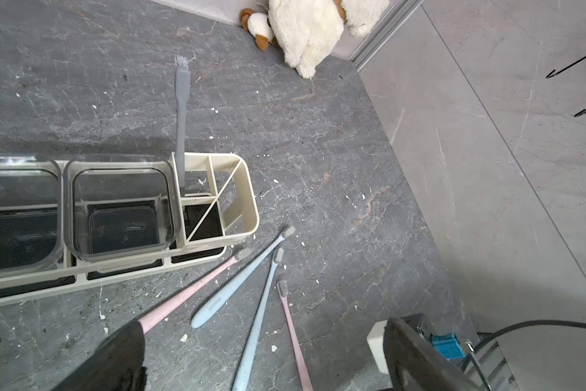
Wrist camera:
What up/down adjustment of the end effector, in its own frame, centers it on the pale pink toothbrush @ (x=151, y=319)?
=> It's 13.6 centimetres down.
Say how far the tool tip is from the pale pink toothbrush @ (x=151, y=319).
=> 21.4 centimetres from the fingertips.
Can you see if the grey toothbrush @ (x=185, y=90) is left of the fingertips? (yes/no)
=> Yes.
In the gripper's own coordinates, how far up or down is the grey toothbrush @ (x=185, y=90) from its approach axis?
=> 7.2 centimetres up relative to the gripper axis.
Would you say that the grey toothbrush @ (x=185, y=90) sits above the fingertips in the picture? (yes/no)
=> Yes.
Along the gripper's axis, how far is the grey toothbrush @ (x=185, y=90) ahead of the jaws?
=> Still 12.6 centimetres.
